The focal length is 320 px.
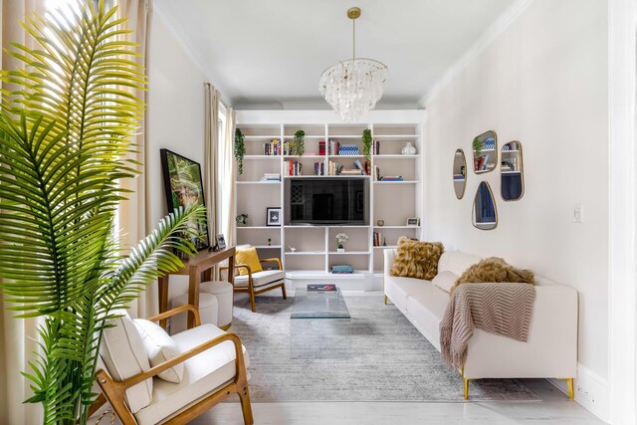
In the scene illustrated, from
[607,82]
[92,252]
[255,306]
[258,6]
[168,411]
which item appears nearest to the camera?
[92,252]

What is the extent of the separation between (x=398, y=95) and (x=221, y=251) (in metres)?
3.53

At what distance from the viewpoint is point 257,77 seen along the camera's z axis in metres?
4.19

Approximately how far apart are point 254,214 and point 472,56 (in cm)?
372

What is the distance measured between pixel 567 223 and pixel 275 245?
12.8 feet

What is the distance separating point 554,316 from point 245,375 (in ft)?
6.63

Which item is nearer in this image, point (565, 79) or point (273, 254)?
point (565, 79)

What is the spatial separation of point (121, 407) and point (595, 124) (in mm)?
3006

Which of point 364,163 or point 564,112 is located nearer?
point 564,112

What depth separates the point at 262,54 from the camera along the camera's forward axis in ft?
11.7

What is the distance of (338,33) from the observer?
3115 mm

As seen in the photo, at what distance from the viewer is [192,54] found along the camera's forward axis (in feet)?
11.2

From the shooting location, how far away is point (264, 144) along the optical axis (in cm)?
515

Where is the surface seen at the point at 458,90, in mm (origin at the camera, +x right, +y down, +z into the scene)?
(1691, -1480, 3834)

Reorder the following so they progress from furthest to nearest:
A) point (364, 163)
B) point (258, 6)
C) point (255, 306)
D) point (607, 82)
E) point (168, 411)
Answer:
point (364, 163) > point (255, 306) > point (258, 6) > point (607, 82) > point (168, 411)

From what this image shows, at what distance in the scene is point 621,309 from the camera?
5.95ft

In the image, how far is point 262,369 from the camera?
8.29ft

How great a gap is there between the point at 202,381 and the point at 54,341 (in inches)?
32.6

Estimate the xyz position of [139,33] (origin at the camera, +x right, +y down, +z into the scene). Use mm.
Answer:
(-1258, -1261, 2232)

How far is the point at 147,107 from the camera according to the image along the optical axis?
2295mm

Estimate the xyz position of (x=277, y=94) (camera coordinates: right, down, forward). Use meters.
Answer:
(-0.63, -1.80, 4.81)

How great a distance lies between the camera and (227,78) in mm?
4215

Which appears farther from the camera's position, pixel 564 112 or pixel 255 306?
pixel 255 306
